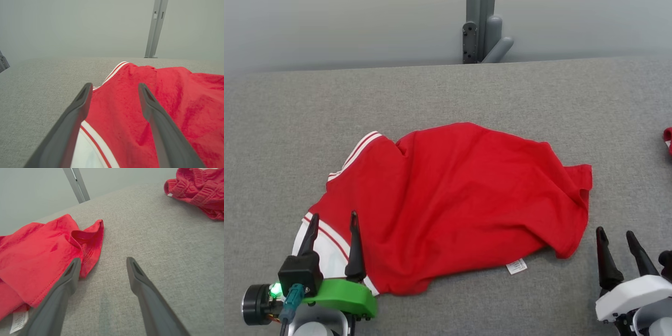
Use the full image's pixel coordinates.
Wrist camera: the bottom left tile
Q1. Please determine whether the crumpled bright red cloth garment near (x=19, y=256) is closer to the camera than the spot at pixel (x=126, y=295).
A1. no

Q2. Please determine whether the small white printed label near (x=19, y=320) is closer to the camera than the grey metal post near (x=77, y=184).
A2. yes

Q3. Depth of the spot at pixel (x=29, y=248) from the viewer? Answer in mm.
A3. 206 mm

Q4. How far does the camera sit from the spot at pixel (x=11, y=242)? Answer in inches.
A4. 9.1 in

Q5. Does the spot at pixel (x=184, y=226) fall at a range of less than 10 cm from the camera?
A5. no

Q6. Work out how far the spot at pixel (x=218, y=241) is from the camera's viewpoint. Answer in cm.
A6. 15.3 cm

